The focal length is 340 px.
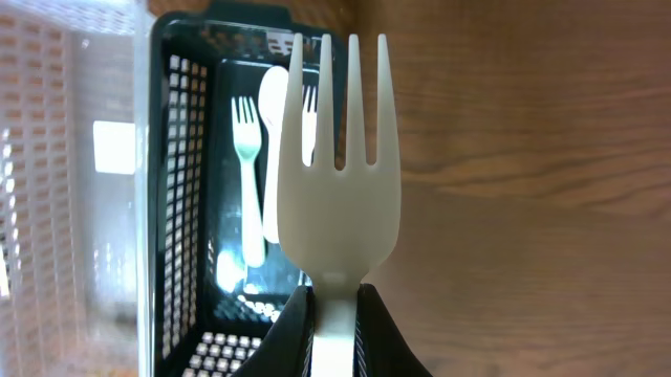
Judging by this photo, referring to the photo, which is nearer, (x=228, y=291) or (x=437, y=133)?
(x=437, y=133)

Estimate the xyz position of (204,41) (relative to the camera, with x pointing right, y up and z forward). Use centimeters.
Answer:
(-9.4, 10.8, 25.0)

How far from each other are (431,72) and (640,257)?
0.923 feet

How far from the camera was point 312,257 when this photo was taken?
9.1 centimetres

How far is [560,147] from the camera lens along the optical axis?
0.317 metres

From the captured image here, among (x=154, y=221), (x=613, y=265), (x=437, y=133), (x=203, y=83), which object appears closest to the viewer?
(x=154, y=221)

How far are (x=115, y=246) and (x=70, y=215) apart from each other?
0.049 m

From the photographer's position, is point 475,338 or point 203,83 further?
point 475,338

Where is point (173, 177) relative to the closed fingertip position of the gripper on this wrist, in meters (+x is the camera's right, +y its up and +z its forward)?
(-0.121, 0.042, 0.163)

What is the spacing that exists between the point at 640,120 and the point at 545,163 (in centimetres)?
9.2

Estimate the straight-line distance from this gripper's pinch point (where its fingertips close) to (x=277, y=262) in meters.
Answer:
0.250

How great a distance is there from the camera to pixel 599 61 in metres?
0.301

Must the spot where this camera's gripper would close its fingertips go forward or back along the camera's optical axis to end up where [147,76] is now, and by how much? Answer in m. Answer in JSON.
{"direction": "forward", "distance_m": 0.124}

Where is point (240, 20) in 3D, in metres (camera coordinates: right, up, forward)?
(-0.059, 0.107, 0.217)

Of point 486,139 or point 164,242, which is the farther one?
point 486,139

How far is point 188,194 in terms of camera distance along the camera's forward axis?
285 mm

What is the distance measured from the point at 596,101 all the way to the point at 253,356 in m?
0.372

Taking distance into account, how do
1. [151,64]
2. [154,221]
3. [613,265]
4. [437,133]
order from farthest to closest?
[613,265]
[437,133]
[154,221]
[151,64]

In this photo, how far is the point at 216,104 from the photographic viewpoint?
0.306 meters

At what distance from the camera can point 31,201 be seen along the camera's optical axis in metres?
0.273

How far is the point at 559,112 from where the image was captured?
1.020 ft

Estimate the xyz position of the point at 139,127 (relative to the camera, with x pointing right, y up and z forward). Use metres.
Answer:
(-0.130, 0.040, 0.228)

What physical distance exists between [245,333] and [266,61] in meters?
0.261

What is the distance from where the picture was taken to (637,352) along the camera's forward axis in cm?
35.8

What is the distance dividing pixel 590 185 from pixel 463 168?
12.5 centimetres

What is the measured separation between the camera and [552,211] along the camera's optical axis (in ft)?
1.080

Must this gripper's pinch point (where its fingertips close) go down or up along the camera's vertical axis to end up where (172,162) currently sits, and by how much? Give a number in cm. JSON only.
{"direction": "up", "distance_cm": 5.3}
